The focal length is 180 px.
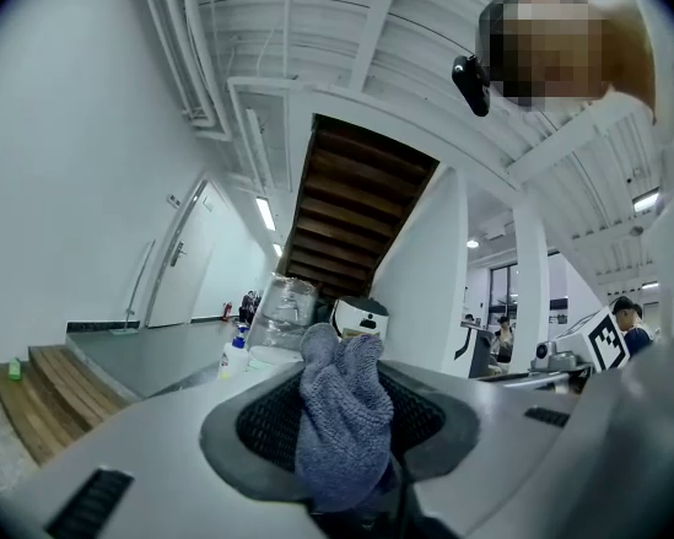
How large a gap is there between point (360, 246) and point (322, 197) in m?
0.758

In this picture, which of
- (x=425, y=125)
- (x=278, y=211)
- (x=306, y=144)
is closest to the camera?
(x=425, y=125)

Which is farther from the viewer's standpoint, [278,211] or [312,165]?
[278,211]

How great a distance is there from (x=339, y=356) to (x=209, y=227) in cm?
311.2

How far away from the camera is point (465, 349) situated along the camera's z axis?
4.320 feet

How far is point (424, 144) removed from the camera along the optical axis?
1.310 m

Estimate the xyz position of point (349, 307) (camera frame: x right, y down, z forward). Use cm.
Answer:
(11.8, 36.6, 175.0)

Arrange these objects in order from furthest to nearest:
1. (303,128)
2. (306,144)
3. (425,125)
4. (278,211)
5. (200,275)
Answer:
(278,211) → (200,275) → (306,144) → (303,128) → (425,125)

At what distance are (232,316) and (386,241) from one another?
3.979 metres

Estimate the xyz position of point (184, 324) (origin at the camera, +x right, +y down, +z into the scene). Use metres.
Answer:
(-2.350, 0.842, 2.323)

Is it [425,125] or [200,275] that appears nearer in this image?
[425,125]

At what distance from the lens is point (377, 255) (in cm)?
245.9

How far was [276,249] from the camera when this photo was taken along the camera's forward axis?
4781 mm

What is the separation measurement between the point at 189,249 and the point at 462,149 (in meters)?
3.239

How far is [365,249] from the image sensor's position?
7.856 ft

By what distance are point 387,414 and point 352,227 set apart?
89.86 inches

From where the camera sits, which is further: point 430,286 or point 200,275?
point 200,275

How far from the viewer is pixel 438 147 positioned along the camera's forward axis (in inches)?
50.64

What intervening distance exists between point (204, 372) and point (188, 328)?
2624 millimetres

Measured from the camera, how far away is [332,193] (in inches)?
74.98

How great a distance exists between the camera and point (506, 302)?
5.543 m

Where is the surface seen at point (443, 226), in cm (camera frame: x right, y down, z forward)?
(93.5, -38.1, 147.5)

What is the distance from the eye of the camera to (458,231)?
1273mm
